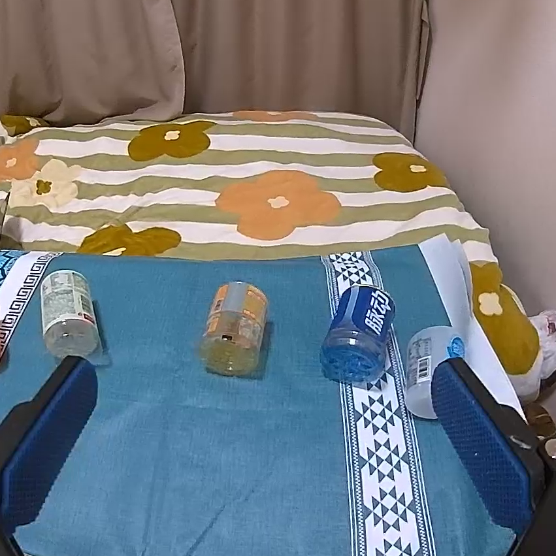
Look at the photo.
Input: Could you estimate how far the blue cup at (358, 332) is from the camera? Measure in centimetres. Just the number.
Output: 36.4
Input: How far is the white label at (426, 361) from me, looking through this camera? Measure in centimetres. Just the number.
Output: 34.4
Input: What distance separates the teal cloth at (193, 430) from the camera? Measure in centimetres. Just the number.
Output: 34.9
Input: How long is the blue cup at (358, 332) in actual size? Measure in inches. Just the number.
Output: 4.1
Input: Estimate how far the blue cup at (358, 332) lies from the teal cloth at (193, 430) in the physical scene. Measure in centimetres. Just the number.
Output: 18.1
